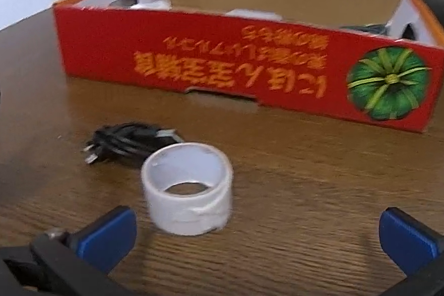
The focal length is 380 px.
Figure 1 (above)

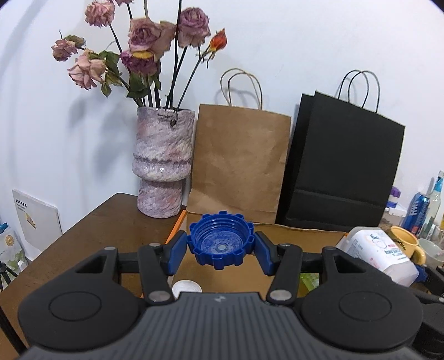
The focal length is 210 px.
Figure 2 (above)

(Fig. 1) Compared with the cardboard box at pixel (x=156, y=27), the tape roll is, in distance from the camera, closer.
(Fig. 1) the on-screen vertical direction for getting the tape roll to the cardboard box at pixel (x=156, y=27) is up
